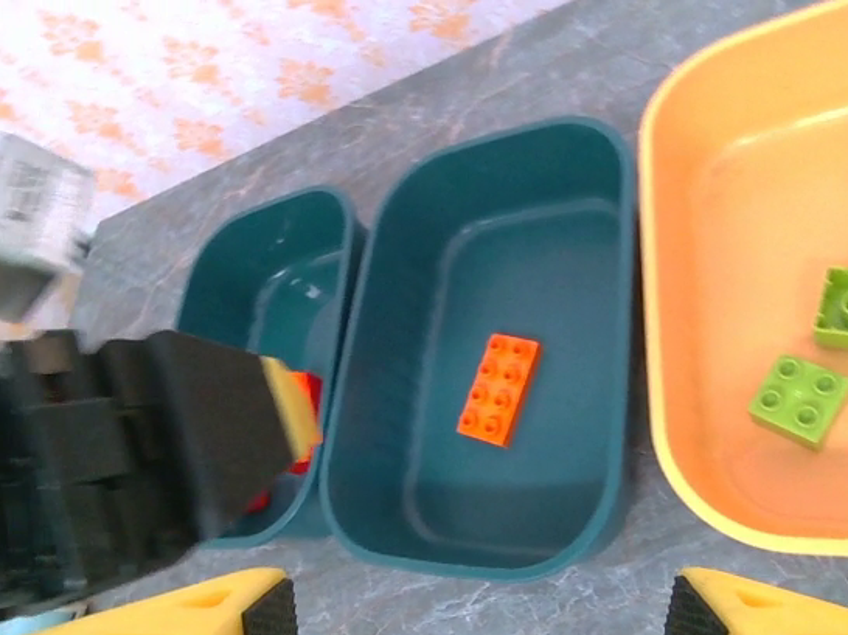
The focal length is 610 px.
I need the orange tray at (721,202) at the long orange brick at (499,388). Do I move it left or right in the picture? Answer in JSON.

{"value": "left"}

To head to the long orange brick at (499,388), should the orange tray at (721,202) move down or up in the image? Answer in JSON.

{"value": "down"}

